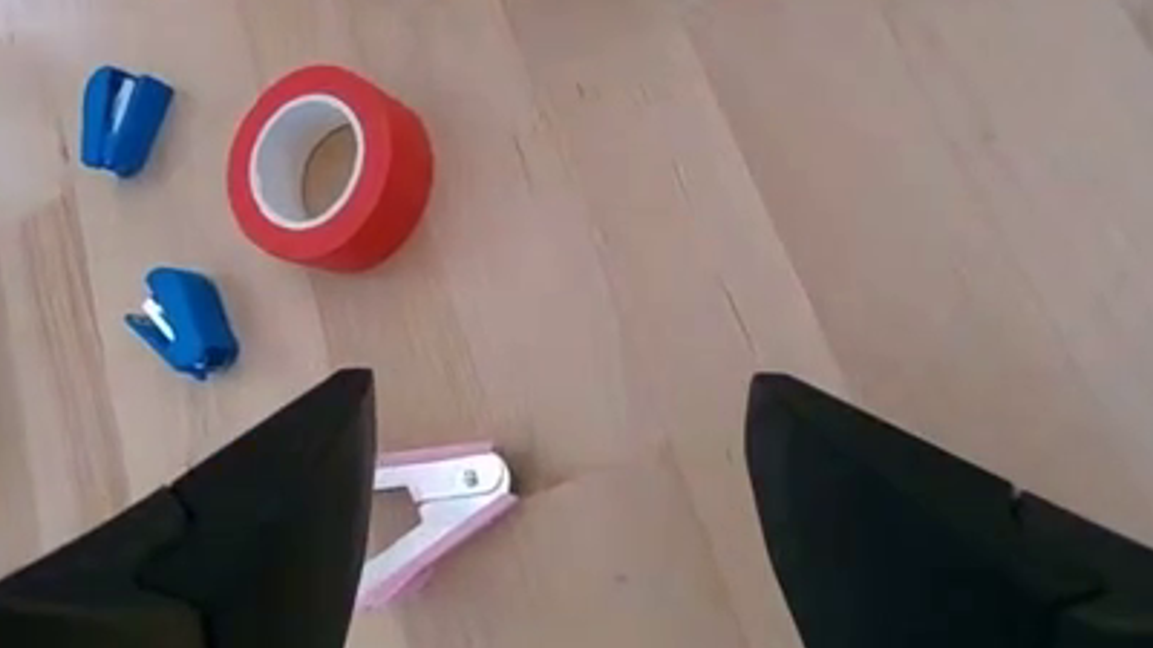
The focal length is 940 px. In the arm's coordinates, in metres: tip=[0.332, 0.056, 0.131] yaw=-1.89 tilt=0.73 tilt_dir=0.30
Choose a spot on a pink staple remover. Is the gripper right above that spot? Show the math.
Pink staple remover: at (459, 476)
Spot straight below the gripper: (796, 434)
Error right in the picture ~ -0.087 m
Error up in the picture ~ -0.011 m
Picture right, in the arm's axes = (cos(yaw), sin(yaw)) = (cos(-1.89), sin(-1.89)) = (-0.314, -0.949)
Picture up, in the arm's axes = (-sin(yaw), cos(yaw)) = (0.949, -0.314)
Move = error right * picture right + error up * picture up = -0.087 * (-0.314, -0.949) + (-0.011) * (0.949, -0.314) = (0.017, 0.086) m
Goal = tip + move = (0.332, 0.056) + (0.017, 0.086) = (0.349, 0.142) m
Length of the move = sqrt(0.017**2 + 0.086**2) = 0.088 m
Lined up (within 0.02 m)? 0.088 >= 0.02, so no
